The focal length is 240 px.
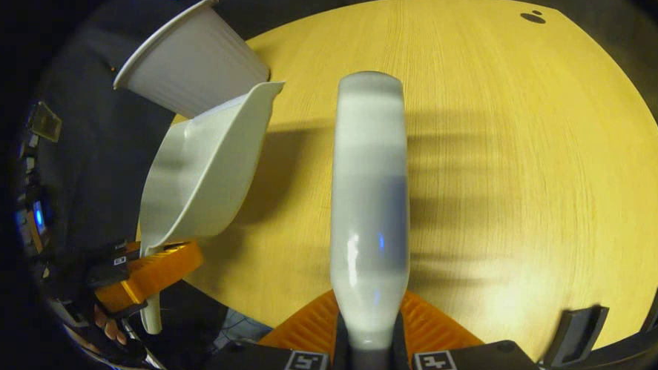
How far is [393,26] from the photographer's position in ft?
1.071

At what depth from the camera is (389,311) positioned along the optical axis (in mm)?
87

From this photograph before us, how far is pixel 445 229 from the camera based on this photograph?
0.192m

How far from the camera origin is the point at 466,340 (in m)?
0.067

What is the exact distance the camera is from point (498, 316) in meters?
0.139

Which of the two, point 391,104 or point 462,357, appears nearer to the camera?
point 462,357

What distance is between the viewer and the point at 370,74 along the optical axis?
0.117 m

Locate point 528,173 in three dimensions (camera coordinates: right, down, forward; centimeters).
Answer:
(19.0, -1.7, 16.9)

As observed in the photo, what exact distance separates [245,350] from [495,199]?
225mm

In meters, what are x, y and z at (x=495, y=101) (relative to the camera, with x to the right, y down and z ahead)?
(0.185, -0.113, 0.206)

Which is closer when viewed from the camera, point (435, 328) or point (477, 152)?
point (435, 328)

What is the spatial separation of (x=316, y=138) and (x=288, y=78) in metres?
0.180

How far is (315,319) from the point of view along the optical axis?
0.323 feet

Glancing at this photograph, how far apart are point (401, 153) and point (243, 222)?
257mm

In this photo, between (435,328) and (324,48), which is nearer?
(435,328)

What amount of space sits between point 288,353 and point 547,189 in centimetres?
25.0

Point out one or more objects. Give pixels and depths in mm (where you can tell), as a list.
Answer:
- garbage bin (186, 60)
- broom (369, 193): 99 mm
- dustpan (205, 167)

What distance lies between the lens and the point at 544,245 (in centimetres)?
14.1
